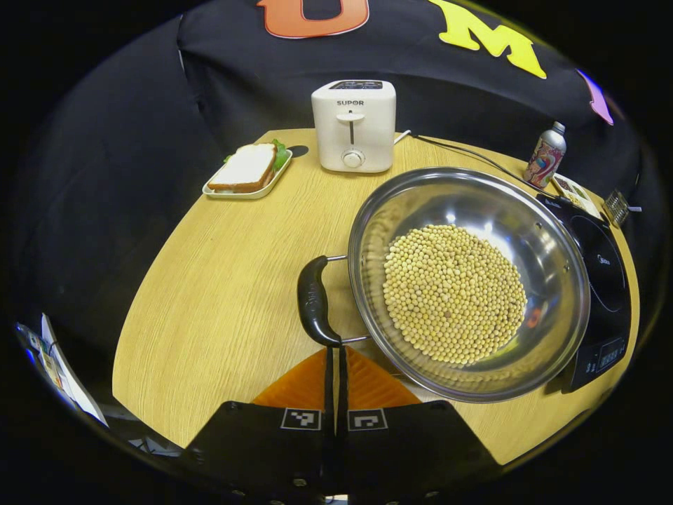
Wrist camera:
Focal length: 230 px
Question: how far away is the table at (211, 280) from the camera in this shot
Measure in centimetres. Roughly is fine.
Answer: 24 cm

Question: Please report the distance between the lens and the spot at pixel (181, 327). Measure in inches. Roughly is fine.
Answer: 8 in

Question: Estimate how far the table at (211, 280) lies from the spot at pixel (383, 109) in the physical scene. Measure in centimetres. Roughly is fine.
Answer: 33 cm

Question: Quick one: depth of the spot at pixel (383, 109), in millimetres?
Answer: 235 mm

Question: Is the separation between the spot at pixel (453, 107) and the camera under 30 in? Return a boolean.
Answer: true

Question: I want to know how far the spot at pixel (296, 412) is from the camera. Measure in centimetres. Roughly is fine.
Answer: 7 cm

